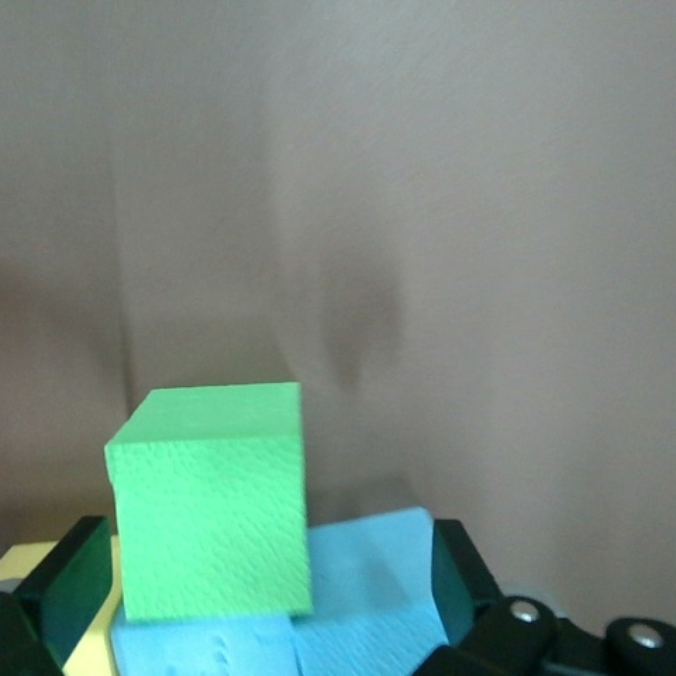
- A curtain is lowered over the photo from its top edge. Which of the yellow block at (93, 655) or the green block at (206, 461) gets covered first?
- The green block
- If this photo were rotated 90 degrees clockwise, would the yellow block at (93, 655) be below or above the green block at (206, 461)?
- Above
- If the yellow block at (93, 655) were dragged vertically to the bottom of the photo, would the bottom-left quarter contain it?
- Yes
